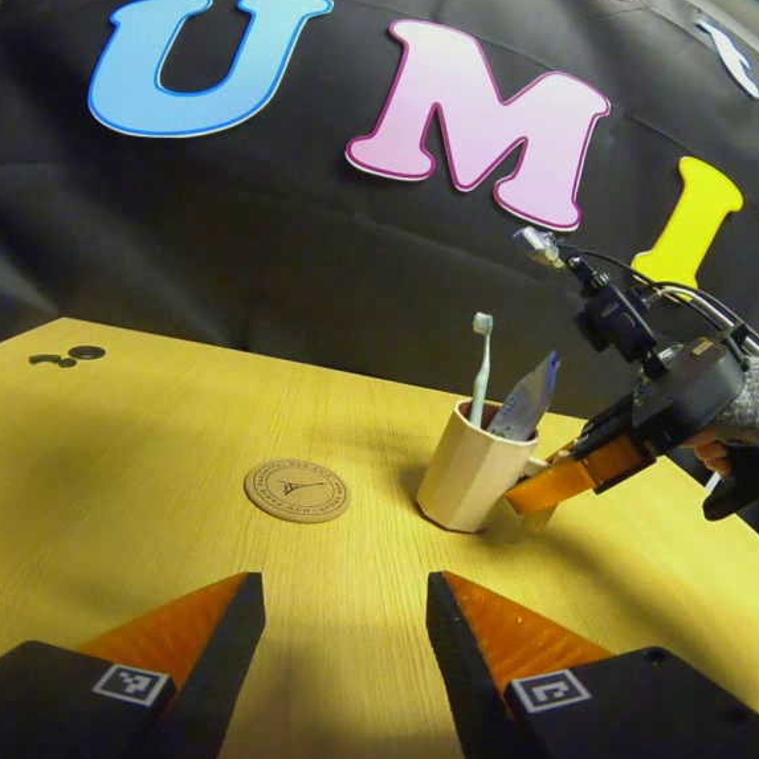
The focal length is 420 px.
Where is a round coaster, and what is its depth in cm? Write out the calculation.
Location: (293, 486)
Edge pixels: (245, 491), (347, 491)
Size in pixels = 347 − 245 = 102 px
Real size ≈ 9.0 cm
Distance from the camera = focal length × real size ÷ size in pixels = 420 × 9.0 ÷ 102 = 37.1 cm
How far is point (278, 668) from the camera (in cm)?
18.5
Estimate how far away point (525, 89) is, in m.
0.416
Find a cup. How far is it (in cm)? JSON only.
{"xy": [481, 460], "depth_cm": 31.6}
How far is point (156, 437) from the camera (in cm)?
37.7
